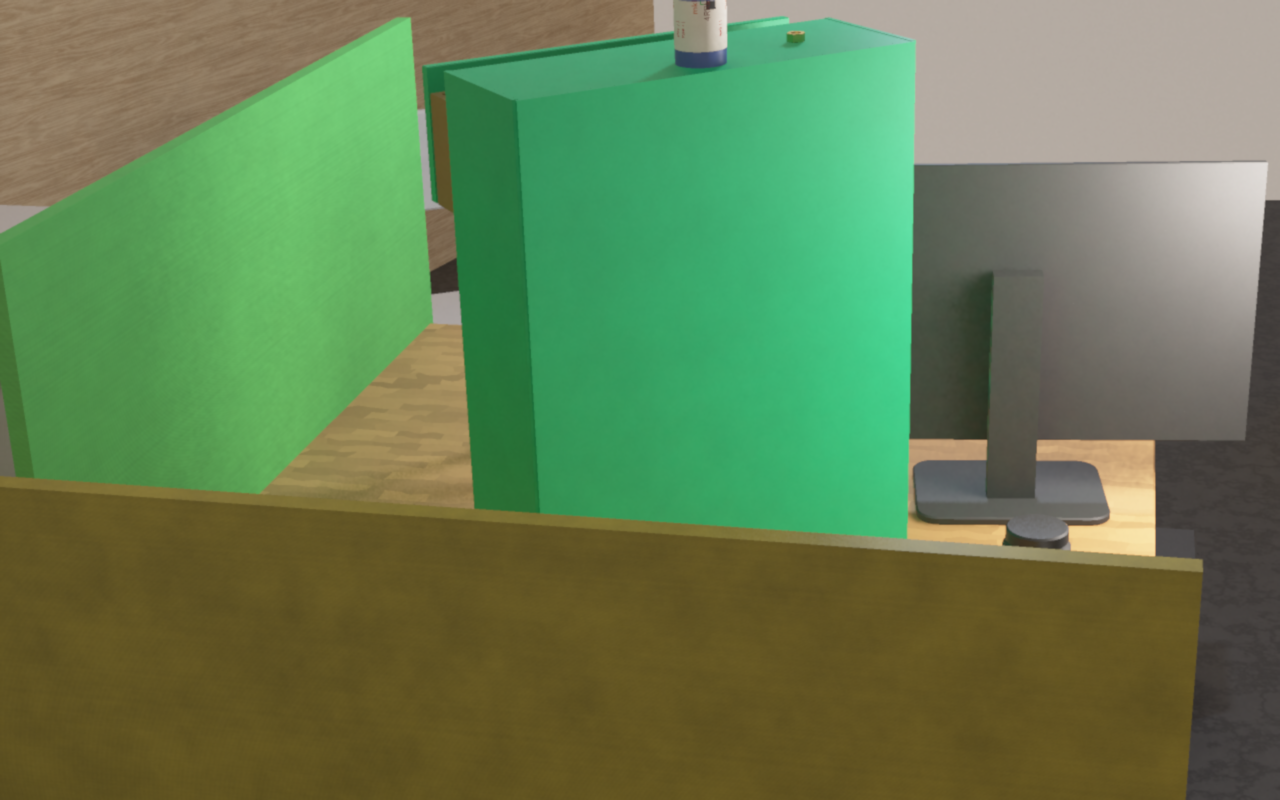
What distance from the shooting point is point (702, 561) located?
4.773 feet

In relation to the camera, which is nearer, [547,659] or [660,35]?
[547,659]

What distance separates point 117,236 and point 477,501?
461 millimetres

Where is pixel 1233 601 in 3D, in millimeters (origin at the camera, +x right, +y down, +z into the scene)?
(1112, 378, 3732)

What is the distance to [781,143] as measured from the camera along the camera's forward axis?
1.884m

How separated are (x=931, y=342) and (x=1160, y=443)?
7.631 ft

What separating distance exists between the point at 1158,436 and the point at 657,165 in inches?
31.16

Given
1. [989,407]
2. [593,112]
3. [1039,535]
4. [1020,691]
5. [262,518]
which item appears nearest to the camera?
[1020,691]

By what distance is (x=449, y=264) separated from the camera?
588.6cm

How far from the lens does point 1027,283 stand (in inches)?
87.30

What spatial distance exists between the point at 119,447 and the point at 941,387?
0.920 m

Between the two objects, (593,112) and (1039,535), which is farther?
(1039,535)

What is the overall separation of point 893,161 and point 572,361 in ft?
1.260

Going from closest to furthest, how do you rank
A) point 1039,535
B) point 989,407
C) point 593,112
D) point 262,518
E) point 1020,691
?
1. point 1020,691
2. point 262,518
3. point 593,112
4. point 1039,535
5. point 989,407

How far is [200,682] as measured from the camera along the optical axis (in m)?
1.601

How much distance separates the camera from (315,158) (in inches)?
99.90

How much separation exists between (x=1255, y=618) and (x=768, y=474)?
197.5cm

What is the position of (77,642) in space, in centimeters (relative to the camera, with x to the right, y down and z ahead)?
(-45.6, 19.7, 161.5)

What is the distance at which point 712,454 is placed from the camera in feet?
6.420

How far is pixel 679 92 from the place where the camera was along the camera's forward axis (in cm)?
181.4

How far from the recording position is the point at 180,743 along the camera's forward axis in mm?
1628

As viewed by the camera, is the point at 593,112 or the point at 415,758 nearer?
the point at 415,758

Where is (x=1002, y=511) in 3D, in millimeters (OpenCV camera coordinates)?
(415, 128, 2280)
